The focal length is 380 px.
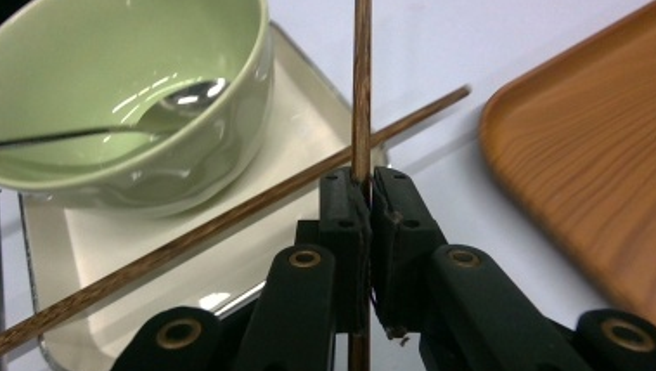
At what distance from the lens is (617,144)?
154 mm

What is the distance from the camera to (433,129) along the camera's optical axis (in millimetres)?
177

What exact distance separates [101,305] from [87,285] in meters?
0.014

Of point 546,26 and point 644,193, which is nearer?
point 644,193

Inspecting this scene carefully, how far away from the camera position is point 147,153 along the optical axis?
0.350 feet

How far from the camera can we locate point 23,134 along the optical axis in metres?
0.153

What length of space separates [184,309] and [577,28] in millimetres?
225

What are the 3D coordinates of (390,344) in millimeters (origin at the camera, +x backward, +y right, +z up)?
(-133, 22, -56)

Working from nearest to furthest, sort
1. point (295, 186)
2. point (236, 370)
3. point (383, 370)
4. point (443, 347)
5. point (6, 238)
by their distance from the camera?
point (236, 370), point (443, 347), point (383, 370), point (295, 186), point (6, 238)

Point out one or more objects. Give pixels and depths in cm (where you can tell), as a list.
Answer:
- small white tray (298, 101): 19.6 cm
- chopstick (360, 75)
- metal spoon (168, 110): 17.4 cm
- green bowl (116, 84): 18.8 cm

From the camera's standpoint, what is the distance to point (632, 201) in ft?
0.463

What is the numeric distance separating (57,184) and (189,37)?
11.0 cm

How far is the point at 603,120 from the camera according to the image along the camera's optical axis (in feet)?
0.526

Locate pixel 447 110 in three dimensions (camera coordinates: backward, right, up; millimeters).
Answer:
(-181, 57, 36)

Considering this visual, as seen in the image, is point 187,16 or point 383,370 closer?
point 383,370

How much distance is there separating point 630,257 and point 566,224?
22 mm

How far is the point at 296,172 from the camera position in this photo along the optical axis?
0.175 metres

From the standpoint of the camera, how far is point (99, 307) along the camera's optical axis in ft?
0.513
